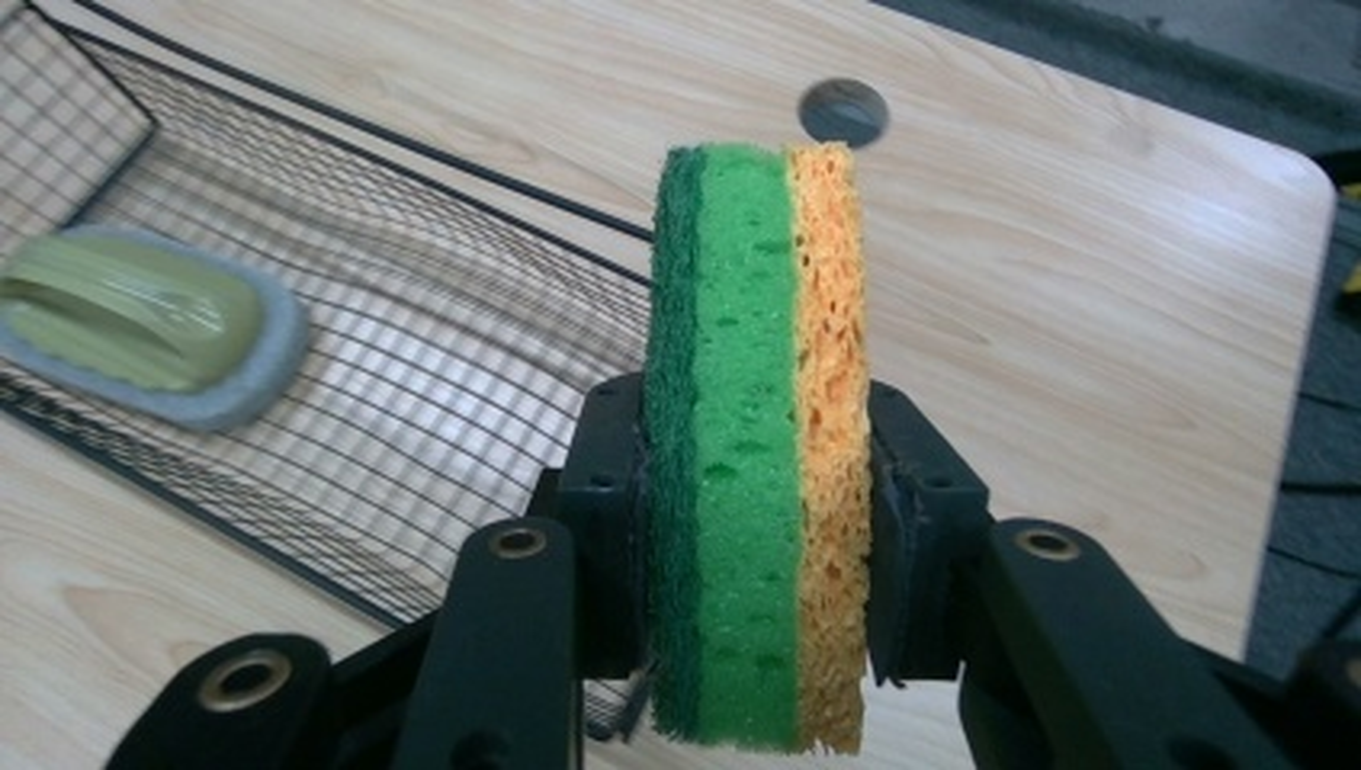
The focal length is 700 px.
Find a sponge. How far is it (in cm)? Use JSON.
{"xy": [752, 376], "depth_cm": 8.0}
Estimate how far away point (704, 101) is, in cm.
38.5
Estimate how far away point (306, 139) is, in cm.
37.3
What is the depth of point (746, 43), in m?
0.399
